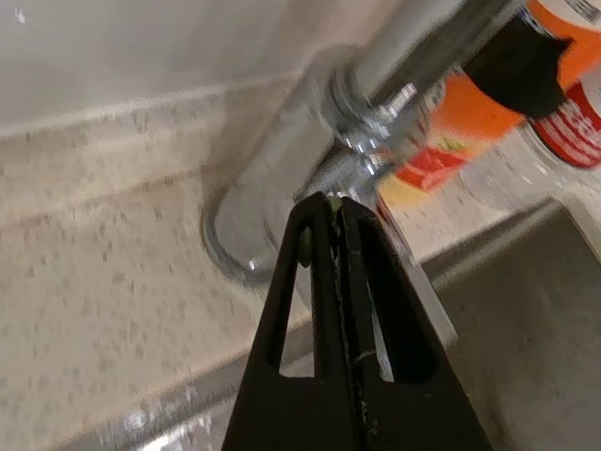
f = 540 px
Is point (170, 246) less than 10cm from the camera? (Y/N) N.
